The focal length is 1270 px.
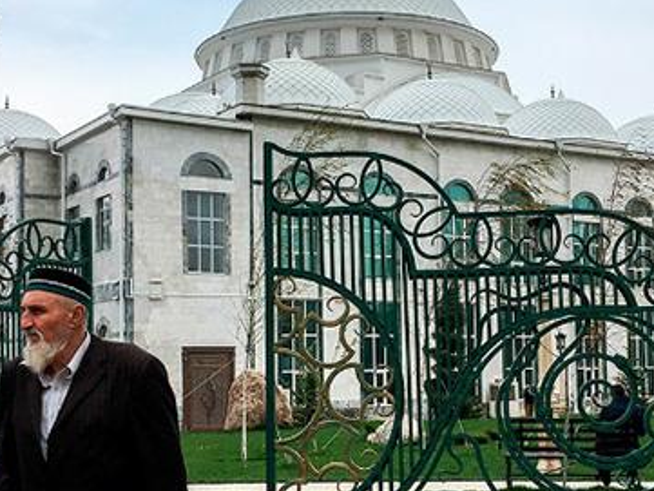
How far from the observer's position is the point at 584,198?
32599 millimetres

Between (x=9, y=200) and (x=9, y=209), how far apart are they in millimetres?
308

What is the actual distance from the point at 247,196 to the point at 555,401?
37.0 ft

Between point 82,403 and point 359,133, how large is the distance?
2654cm

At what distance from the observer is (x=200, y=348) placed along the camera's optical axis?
2921cm

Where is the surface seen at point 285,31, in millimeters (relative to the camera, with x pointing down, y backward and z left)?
(-7869, -46716, 1533)

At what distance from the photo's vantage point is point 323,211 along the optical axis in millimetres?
4773

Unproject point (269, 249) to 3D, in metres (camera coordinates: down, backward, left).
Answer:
(0.01, -4.79, 0.22)

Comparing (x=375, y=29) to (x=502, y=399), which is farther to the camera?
(x=375, y=29)

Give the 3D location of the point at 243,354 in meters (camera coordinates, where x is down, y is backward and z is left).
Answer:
(2.53, -29.65, 1.94)

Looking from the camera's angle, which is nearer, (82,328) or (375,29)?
(82,328)

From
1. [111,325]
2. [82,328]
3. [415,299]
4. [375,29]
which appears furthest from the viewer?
[375,29]

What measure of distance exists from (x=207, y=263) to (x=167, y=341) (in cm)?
208

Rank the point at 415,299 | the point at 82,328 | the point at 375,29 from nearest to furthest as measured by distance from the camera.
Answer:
the point at 82,328 < the point at 415,299 < the point at 375,29

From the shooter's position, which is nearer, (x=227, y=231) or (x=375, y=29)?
(x=227, y=231)

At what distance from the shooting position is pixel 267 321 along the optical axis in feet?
16.3

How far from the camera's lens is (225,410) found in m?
28.9

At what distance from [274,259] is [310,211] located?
0.23 metres

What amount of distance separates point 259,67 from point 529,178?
280 inches

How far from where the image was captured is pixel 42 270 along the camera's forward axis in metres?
4.16

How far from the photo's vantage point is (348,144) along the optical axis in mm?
30021

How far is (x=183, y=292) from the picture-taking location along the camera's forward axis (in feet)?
95.4

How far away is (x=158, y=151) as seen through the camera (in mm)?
28659
